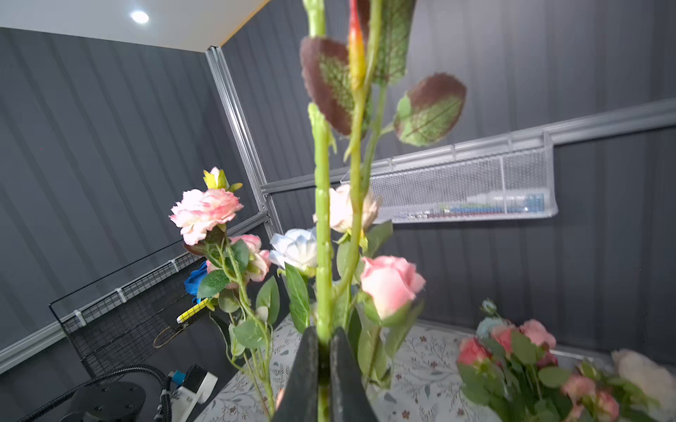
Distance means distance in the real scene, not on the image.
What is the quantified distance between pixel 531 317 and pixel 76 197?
3.569 ft

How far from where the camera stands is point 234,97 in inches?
33.22

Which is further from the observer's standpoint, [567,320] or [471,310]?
[471,310]

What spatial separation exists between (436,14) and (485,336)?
25.84 inches

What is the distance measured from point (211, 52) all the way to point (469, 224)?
0.93 metres

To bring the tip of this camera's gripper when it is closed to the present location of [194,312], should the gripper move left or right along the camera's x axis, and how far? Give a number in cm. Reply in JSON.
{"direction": "left", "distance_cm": 31.0}

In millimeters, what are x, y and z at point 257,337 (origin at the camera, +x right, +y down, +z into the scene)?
(-78, 143, 274)

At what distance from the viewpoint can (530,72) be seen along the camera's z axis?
1.392 feet

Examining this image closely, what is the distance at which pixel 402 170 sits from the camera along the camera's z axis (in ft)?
1.87

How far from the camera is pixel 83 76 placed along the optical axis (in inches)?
21.85

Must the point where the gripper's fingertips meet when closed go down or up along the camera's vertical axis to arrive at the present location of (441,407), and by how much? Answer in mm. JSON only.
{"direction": "down", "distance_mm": 344}

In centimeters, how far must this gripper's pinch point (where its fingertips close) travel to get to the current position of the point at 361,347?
15.5

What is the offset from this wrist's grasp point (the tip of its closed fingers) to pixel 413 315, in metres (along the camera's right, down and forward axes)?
(0.083, 0.045, 0.125)

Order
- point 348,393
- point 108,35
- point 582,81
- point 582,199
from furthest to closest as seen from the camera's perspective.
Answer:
point 108,35, point 582,199, point 582,81, point 348,393

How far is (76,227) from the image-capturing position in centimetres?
52.5

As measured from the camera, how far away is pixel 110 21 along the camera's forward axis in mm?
553

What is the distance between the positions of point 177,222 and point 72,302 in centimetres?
49.8

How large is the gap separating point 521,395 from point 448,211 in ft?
1.08

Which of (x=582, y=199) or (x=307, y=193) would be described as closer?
(x=582, y=199)

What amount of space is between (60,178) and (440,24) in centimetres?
85.1

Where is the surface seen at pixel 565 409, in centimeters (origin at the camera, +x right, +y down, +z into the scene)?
(39.1, 31.1, 38.5)

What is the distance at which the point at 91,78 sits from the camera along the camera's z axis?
56.6 centimetres

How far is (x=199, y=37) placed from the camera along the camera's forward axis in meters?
0.72

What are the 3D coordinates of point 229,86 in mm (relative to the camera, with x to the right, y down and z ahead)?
(-338, -391, 831)

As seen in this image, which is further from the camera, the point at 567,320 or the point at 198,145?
the point at 198,145

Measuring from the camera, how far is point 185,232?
254mm

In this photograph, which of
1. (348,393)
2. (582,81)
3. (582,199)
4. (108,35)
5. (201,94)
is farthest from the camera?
(201,94)
